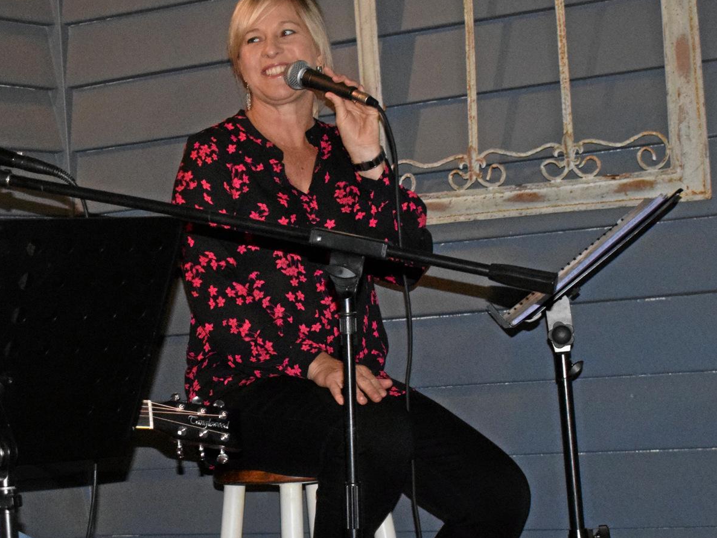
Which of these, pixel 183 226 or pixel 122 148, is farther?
pixel 122 148

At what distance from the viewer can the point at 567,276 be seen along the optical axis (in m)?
2.12

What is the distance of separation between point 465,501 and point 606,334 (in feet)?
1.54

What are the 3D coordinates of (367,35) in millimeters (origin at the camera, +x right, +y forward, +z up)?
(15, 2893, 481)

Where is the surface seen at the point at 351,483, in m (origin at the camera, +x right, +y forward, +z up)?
(-0.01, 1.95, -0.31)

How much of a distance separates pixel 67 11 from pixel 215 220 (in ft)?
5.17

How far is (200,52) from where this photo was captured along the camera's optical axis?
10.1ft

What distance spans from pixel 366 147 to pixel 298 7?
16.8 inches

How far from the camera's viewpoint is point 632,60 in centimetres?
273

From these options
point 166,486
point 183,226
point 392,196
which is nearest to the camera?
point 183,226

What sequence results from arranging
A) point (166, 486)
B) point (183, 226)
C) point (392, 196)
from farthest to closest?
point (166, 486)
point (392, 196)
point (183, 226)

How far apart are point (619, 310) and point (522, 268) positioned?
0.72 meters

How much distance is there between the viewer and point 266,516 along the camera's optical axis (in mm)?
2980

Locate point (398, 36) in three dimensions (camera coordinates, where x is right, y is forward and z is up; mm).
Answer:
(78, 2912, 480)

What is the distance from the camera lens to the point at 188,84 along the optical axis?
3088mm

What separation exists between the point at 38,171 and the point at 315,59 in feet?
3.76

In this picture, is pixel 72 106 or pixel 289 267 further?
pixel 72 106

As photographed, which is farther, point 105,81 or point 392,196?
point 105,81

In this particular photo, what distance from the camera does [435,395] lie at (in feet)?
9.37

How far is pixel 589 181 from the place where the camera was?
8.97ft

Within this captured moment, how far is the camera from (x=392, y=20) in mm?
2911

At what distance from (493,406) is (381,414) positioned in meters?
0.51

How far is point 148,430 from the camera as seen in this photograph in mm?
2134
